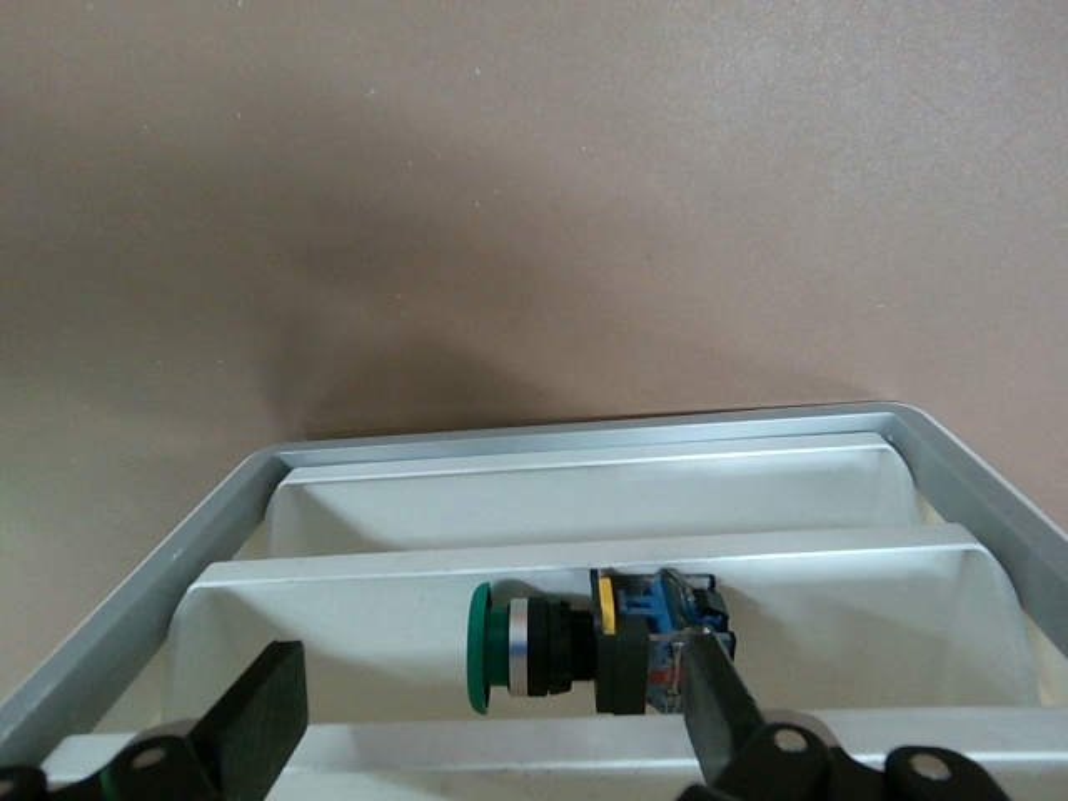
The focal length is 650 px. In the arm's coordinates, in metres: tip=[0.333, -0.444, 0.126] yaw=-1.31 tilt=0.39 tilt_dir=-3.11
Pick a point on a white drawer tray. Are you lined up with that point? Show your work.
White drawer tray: at (332, 619)
Where the gripper would land: (498, 652)
Offset right in the image: about -0.062 m
Offset up in the image: about -0.029 m, ignoring height (the point only appears above the landing spot because of the viewpoint)
Image right, in the arm's axes = (cos(yaw), sin(yaw)) = (cos(-1.31), sin(-1.31)) = (0.258, -0.966)
Image up, in the arm's axes = (-sin(yaw), cos(yaw)) = (0.966, 0.258)
Move = offset right * image right + offset up * image up = -0.062 * (0.258, -0.966) + (-0.029) * (0.966, 0.258) = (-0.044, 0.052) m
Goal = tip + move = (0.333, -0.444) + (-0.044, 0.052) = (0.289, -0.392) m
Distance to move = sqrt((-0.044)^2 + 0.052^2) = 0.068 m
Lined up (within 0.02 m)? 0.068 >= 0.02, so no
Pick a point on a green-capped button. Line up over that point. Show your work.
Green-capped button: at (583, 636)
Where the gripper would land: (498, 652)
Offset right in the image: about 0.022 m
Offset up in the image: about -0.015 m, ignoring height (the point only appears above the landing spot because of the viewpoint)
Image right, in the arm's axes = (cos(yaw), sin(yaw)) = (cos(-1.31), sin(-1.31)) = (0.258, -0.966)
Image up, in the arm's axes = (-sin(yaw), cos(yaw)) = (0.966, 0.258)
Move = offset right * image right + offset up * image up = 0.022 * (0.258, -0.966) + (-0.015) * (0.966, 0.258) = (-0.009, -0.025) m
Goal = tip + move = (0.333, -0.444) + (-0.009, -0.025) = (0.324, -0.469) m
Distance to move = sqrt((-0.009)^2 + (-0.025)^2) = 0.027 m
Lined up already (within 0.02 m)? 0.027 >= 0.02, so no
